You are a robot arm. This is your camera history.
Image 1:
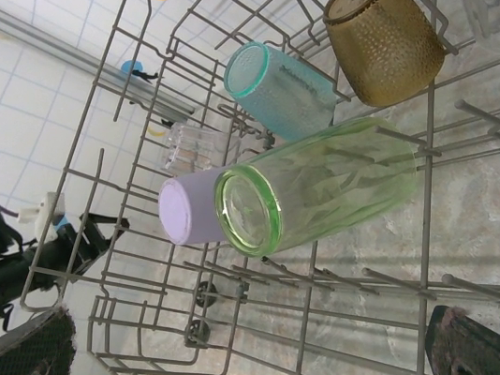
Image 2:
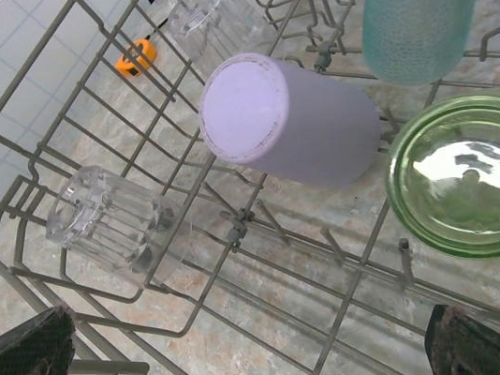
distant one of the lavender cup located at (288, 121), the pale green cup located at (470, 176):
The lavender cup.
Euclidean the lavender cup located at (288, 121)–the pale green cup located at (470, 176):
0.09 m.
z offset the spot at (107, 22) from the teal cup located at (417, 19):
0.44 m.
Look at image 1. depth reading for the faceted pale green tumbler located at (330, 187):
0.24 m.
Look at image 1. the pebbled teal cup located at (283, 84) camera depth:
0.33 m.
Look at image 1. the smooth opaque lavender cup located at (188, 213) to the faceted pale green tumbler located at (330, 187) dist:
0.13 m.
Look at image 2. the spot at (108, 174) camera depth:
0.28 m.
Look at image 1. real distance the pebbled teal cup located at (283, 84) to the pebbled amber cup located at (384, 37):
0.10 m.
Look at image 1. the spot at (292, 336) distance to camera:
0.37 m.
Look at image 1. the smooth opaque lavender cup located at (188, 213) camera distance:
0.31 m.
